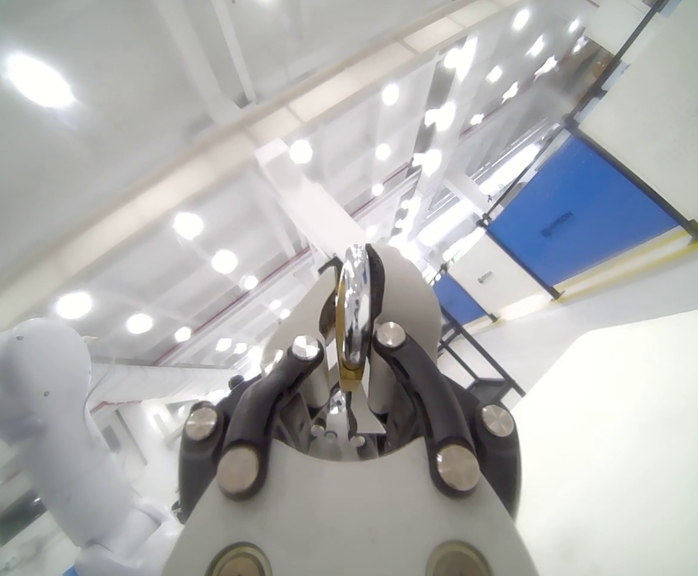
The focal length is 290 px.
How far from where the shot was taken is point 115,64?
179.3cm

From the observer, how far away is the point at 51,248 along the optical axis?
7.570 ft

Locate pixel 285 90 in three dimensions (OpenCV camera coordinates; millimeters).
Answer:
(-619, -1887, 2665)

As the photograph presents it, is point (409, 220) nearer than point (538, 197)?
No

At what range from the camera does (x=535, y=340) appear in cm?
265.1

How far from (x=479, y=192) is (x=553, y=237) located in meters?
2.447

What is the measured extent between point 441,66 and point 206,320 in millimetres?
5009

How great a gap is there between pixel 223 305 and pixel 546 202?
4.592m

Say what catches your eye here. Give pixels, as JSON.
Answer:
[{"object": "brass padlock", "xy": [345, 353]}, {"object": "chrome shackle", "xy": [358, 291]}]

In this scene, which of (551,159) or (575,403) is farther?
(551,159)

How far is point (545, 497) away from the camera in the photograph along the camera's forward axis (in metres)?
0.334

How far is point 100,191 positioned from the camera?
7.817 ft

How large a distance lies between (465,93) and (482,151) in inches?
61.15

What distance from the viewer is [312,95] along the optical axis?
8.330 ft

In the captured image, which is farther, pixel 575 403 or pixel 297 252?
pixel 297 252

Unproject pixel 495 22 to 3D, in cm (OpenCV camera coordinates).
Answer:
(167.6, -303.0, 295.7)

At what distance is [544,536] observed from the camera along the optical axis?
293mm

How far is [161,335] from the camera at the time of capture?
4.214 metres
